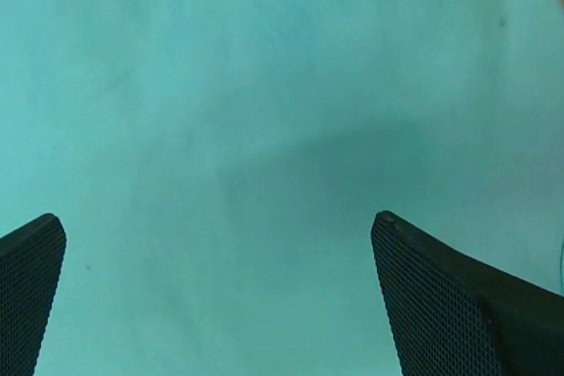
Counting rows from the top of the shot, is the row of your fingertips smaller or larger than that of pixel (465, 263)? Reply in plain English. The row number is smaller for the fingertips.
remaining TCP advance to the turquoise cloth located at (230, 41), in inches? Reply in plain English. Projected onto the approach axis, the distance from the fingertips to the turquoise cloth located at (230, 41) comes to 4.0 in.
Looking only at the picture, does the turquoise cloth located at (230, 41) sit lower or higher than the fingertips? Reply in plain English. In the picture, the turquoise cloth located at (230, 41) appears higher than the fingertips.
